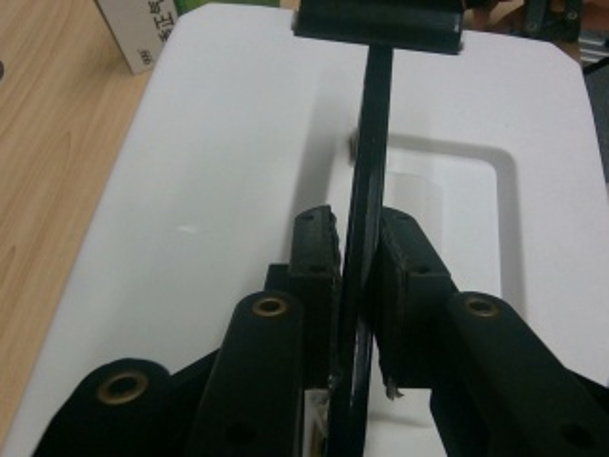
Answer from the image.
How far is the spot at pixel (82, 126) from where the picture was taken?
33.2 centimetres
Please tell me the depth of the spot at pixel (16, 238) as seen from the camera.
29.2 centimetres
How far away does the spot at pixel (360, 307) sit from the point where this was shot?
8.9 centimetres
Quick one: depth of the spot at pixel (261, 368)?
5.8 centimetres
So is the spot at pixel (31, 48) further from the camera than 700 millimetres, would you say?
no
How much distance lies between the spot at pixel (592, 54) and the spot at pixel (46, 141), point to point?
127.8 centimetres
